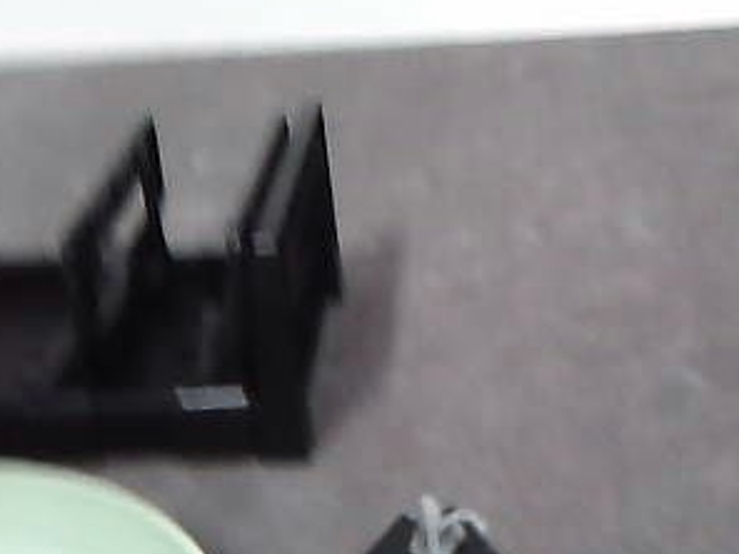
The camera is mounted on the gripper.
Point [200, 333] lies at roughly four hundred twenty millimetres from the camera.
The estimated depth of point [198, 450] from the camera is three hundred sixty-eight millimetres.
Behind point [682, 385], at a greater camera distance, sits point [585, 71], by three hundred two millimetres.
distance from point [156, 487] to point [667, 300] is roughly two hundred six millimetres
